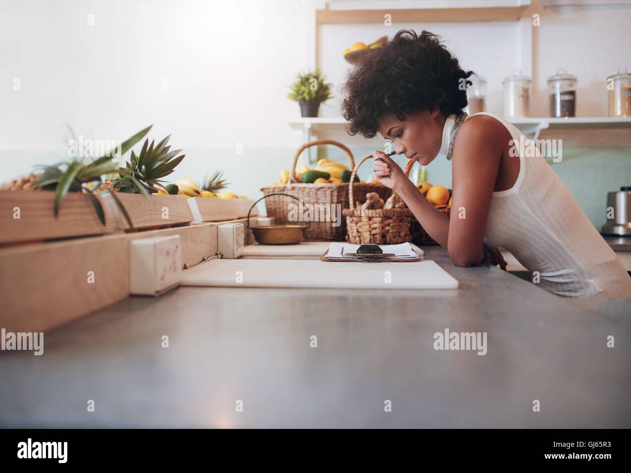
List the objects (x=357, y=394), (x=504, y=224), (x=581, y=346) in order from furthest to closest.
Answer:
1. (x=504, y=224)
2. (x=581, y=346)
3. (x=357, y=394)

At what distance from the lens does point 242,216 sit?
1.54 metres

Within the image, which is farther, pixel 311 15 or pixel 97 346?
pixel 311 15

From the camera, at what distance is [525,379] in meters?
0.33

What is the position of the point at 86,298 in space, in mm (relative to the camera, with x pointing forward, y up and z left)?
(495, -78, 288)

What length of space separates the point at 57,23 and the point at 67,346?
96.9 inches

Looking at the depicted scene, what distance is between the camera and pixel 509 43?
2036 millimetres

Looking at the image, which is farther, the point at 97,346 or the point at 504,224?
the point at 504,224

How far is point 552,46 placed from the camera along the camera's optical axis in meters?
2.03

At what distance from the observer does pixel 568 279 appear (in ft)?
3.18

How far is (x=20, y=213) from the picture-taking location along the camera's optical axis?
40cm

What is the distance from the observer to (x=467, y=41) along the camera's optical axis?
205cm

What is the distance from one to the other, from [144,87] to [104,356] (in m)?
2.13

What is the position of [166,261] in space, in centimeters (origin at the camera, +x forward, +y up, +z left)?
(63, -4, 24)

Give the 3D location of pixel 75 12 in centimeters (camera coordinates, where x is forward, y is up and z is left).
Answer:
(215, 123, 132)

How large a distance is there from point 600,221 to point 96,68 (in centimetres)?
281

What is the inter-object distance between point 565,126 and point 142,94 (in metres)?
2.20

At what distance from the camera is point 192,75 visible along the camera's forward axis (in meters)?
2.14

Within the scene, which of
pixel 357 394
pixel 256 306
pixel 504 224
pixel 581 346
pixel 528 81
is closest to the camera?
pixel 357 394

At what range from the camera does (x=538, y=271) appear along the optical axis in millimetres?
1042

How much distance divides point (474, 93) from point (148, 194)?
1.71m

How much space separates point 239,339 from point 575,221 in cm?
90

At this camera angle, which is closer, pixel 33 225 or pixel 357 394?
pixel 357 394
